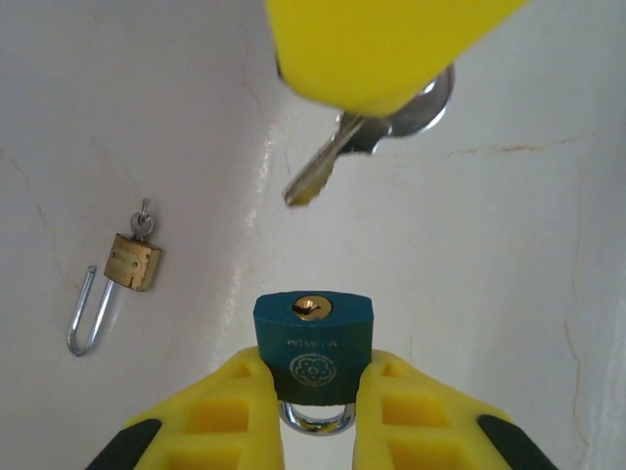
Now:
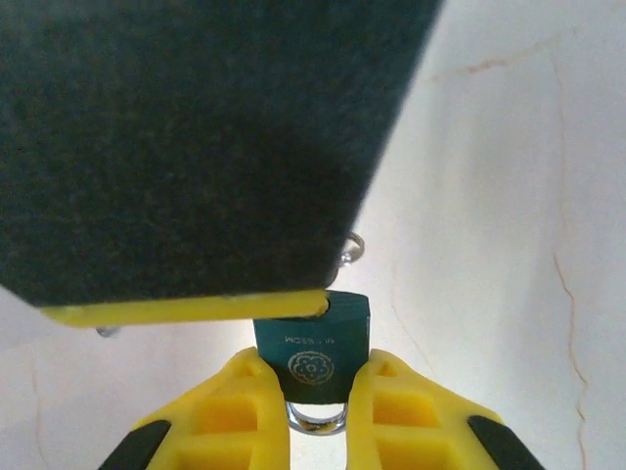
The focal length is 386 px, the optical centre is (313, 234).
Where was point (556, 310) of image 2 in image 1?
[563, 374]
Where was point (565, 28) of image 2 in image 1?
[586, 131]
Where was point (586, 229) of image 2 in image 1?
[594, 303]
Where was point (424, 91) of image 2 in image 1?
[460, 160]
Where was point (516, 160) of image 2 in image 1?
[538, 234]
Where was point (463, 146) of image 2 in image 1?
[491, 214]
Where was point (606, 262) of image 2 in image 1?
[610, 335]
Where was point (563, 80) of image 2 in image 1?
[582, 173]
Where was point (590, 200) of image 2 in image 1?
[599, 278]
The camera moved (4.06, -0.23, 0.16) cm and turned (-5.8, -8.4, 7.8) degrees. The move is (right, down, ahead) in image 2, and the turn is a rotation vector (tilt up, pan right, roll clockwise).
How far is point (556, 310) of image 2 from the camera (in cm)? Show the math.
Same point in image 1: (563, 374)
Lens distortion: small
Without the rotation = (563, 374) rotated by (5.8, 8.4, -7.8) degrees = (660, 303)
Parallax in x = 660 − 556 = 104 px
Pixels from centre = 660 − 313 = 347 px
Depth = (focal length × move right − pixels from centre × move ahead) / parallax = (386 × 4.06 − 347 × 0.16) / 104 = (1567.16 − 55.52) / 104 = 1511.64 / 104 = 14.5 cm
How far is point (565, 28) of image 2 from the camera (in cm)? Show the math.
Same point in image 1: (586, 131)
Lens distortion: small
Without the rotation = (586, 131) rotated by (5.8, 8.4, -7.8) degrees = (672, 24)
Parallax in x = 672 − 565 = 107 px
Pixels from centre = 672 − 313 = 359 px
Depth = (focal length × move right − pixels from centre × move ahead) / parallax = (386 × 4.06 − 359 × 0.16) / 107 = (1567.16 − 57.44) / 107 = 1509.72 / 107 = 14.1 cm
